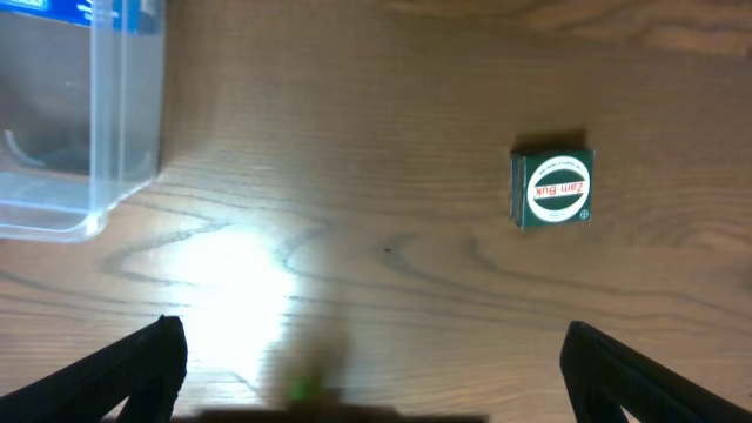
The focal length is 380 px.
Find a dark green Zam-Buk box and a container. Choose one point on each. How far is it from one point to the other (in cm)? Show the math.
Dark green Zam-Buk box: pixel (552, 174), depth ≈ 31.4 cm
Container: pixel (82, 46), depth ≈ 27.6 cm
Difference in the image plane ≈ 37.2 cm
Depth difference = 31.4 − 27.6 = 3.8 cm
Total distance = √(difference in the image plane² + depth difference²) = √(37.2² + 3.8²) = 37.4 cm
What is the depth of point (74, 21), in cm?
24.2
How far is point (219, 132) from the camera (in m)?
0.302
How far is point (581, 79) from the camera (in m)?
0.325
